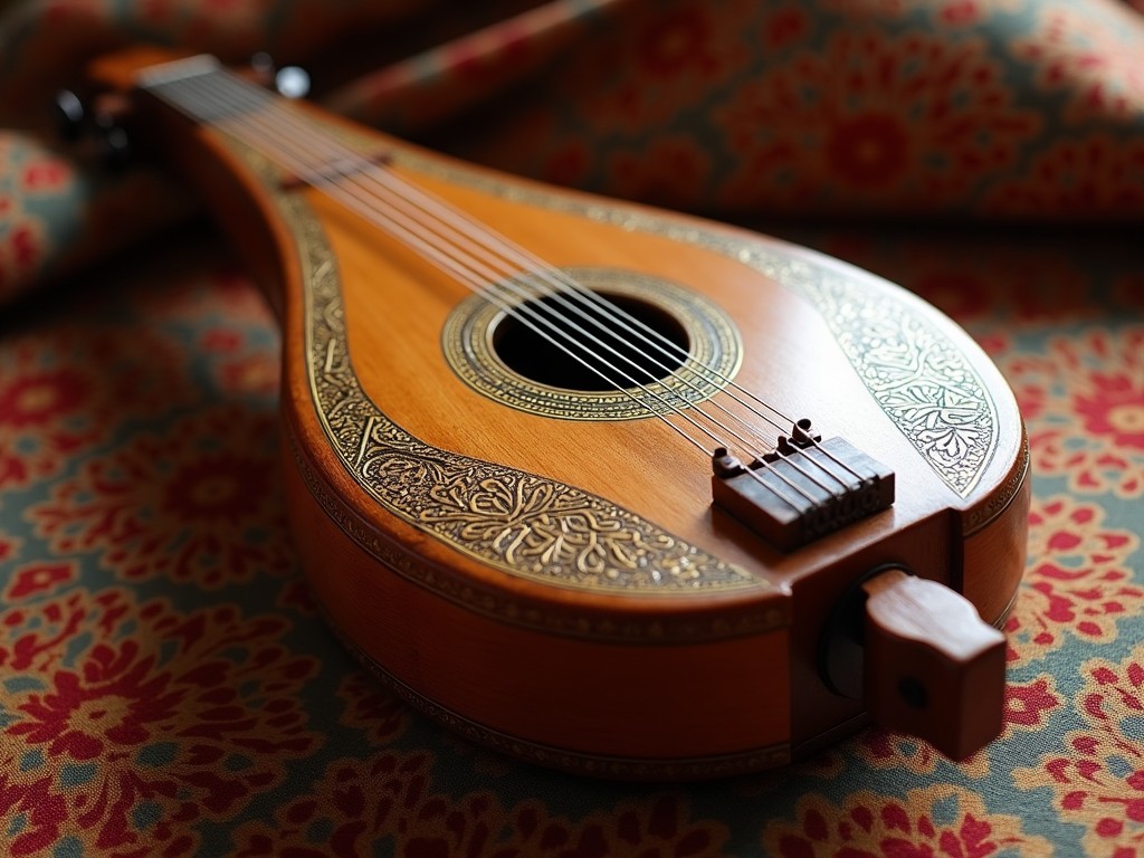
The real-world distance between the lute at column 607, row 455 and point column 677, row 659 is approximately 89 mm.
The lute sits 607 mm from the camera.
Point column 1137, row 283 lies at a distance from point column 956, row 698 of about 395 mm.
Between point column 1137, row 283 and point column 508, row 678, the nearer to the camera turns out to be point column 508, row 678.
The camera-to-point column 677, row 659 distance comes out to 550 mm.
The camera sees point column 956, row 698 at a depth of 525 mm.
